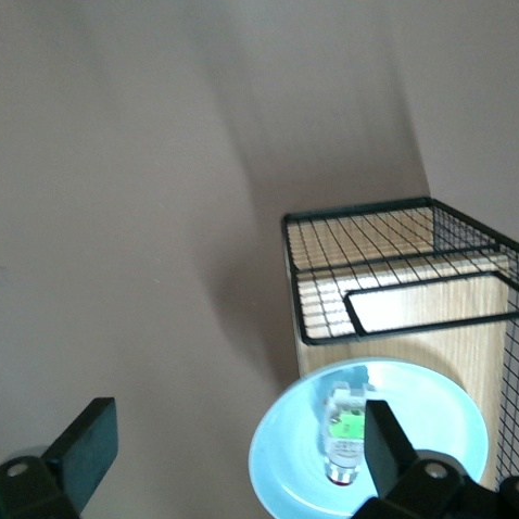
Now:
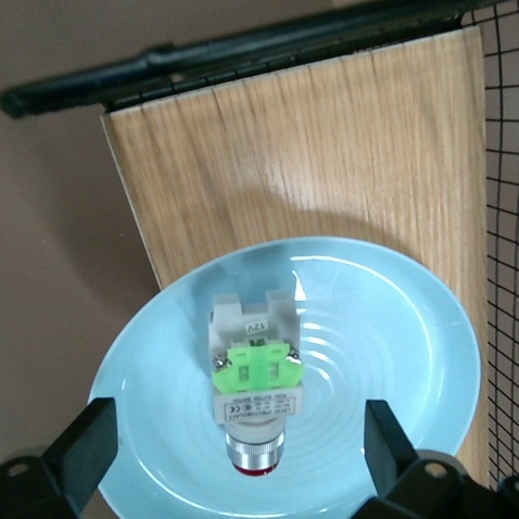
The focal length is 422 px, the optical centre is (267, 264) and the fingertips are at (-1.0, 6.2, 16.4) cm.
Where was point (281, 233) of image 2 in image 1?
[376, 352]
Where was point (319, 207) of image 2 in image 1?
[400, 338]
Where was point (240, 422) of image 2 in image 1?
[338, 454]
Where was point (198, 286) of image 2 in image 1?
[324, 375]
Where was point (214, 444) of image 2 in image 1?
[314, 463]
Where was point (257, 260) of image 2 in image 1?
[360, 365]
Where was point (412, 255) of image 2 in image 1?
[451, 373]
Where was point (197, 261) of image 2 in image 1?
[326, 362]
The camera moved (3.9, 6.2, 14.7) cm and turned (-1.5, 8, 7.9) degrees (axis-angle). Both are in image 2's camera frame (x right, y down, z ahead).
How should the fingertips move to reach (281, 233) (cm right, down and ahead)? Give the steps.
Same point in image 1: (376, 352)
Lens distortion: small
With the camera's turn undone = (376, 352) rotated by (1.5, -8, -7.9) degrees = (325, 327)
Parallax in y = 327 - 233 = 94 px
Pixels from centre = 327 - 264 = 63 px
Depth = (focal length * move down - pixels from centre * move ahead) / parallax = (422 * 6.2 - 63 * 14.7) / 94 = (2616.4 - 926.1) / 94 = 1690.3 / 94 = 18.0 cm
Right of the camera = (x - centre x) * depth / focal length = (281 - 267) * 18.0 / 422 = 0.6 cm
Down from the camera = (y - centre y) * depth / focal length = (233 - 264) * 18.0 / 422 = -1.3 cm
From the fingertips = (right, down, depth) - fingertips = (0.6, -1.3, 18.0) - (-1.0, 6.2, 16.4) = (1.6, -7.5, 1.6) cm
Is that point where the fingertips would close? no
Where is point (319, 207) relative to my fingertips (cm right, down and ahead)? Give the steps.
Same point in image 1: (400, 338)
Lens distortion: small
With the camera's turn undone = (400, 338) rotated by (1.5, -8, -7.9) degrees = (345, 310)
Parallax in y = 310 - 207 = 103 px
Pixels from centre = 310 - 264 = 46 px
Depth = (focal length * move down - pixels from centre * move ahead) / parallax = (422 * 6.2 - 46 * 14.7) / 103 = (2616.4 - 676.2) / 103 = 1940.2 / 103 = 18.8 cm
Right of the camera = (x - centre x) * depth / focal length = (319 - 267) * 18.8 / 422 = 2.3 cm
Down from the camera = (y - centre y) * depth / focal length = (207 - 264) * 18.8 / 422 = -2.5 cm
From the fingertips = (right, down, depth) - fingertips = (2.3, -2.5, 18.8) - (-1.0, 6.2, 16.4) = (3.3, -8.7, 2.4) cm
Is that point where the fingertips would close? no
